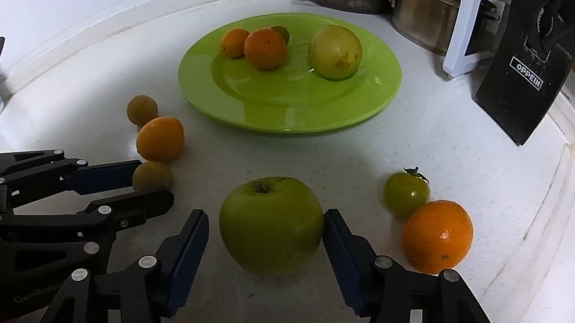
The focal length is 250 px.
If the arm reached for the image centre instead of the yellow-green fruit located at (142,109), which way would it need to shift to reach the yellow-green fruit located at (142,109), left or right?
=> Left.
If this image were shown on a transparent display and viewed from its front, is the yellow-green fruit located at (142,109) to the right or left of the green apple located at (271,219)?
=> Left.
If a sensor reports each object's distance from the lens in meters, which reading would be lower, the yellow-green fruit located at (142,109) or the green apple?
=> The green apple.
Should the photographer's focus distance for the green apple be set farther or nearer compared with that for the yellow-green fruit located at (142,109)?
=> Nearer.
